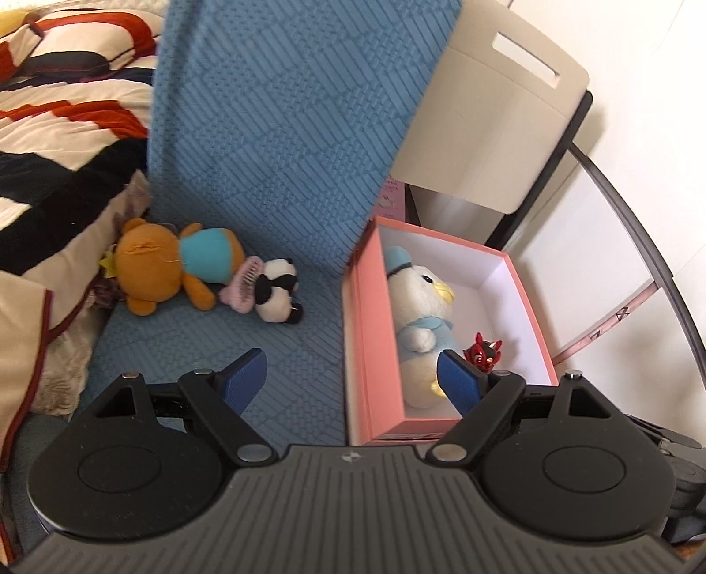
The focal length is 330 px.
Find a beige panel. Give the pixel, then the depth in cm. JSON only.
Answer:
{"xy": [499, 132], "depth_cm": 50.4}

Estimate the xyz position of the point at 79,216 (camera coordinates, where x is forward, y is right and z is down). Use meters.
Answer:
(0.327, -0.368, -0.090)

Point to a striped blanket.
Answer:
(57, 123)

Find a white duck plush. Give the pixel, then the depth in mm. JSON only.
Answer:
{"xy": [419, 304], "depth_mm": 491}

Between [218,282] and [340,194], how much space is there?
0.232 metres

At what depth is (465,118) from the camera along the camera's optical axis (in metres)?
0.480

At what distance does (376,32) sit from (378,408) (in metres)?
0.473

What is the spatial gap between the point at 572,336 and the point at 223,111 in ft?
2.427

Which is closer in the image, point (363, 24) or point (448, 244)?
point (363, 24)

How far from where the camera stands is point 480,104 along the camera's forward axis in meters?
0.463

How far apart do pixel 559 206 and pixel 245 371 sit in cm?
78.6

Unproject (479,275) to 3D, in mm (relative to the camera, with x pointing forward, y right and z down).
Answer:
(703, 279, -19)

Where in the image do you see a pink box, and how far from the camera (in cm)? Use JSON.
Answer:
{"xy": [372, 308], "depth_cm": 49.8}

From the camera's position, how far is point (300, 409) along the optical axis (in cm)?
44.8

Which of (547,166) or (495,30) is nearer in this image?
(495,30)

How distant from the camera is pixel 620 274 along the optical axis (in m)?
0.479

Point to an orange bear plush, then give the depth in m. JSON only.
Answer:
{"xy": [172, 265], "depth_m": 0.433}

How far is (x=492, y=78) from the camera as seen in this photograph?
430mm

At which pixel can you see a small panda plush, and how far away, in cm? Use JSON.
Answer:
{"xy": [278, 295], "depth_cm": 48.5}

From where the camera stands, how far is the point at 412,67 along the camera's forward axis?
0.350 m

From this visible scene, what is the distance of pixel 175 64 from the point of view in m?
0.324

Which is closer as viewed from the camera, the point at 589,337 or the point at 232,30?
the point at 232,30

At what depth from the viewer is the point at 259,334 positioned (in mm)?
497
